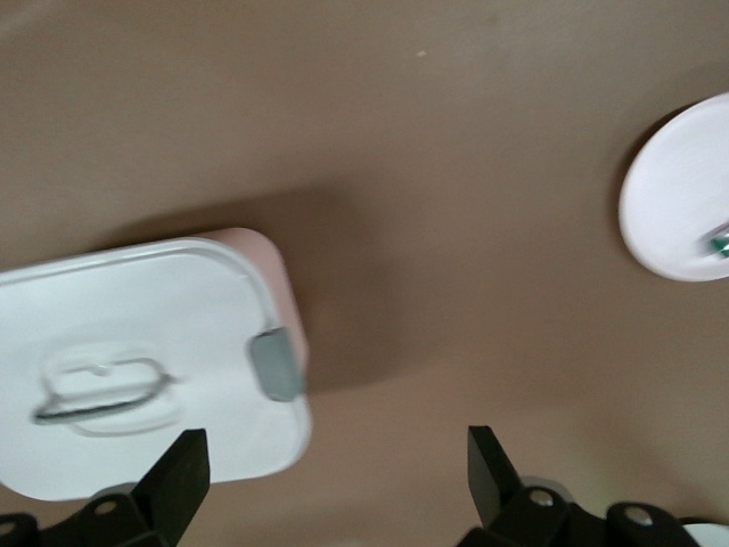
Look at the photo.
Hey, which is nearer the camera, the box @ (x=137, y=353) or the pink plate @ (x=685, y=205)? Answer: the box
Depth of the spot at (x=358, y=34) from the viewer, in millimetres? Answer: approximately 415 millimetres
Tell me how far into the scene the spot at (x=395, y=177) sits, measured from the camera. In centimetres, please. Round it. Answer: approximately 46 centimetres
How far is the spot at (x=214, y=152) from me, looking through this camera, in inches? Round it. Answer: approximately 18 inches
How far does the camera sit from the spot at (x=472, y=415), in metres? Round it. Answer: approximately 0.56 metres
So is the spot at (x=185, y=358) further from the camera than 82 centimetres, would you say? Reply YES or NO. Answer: NO
